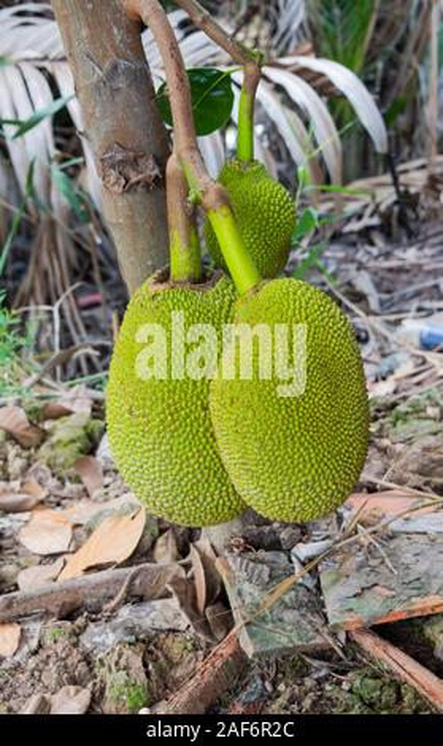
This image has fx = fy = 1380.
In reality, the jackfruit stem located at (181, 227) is 0.04m wide.
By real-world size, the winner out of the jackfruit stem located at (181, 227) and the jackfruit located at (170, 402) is the jackfruit.
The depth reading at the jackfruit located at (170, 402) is 1.89m.
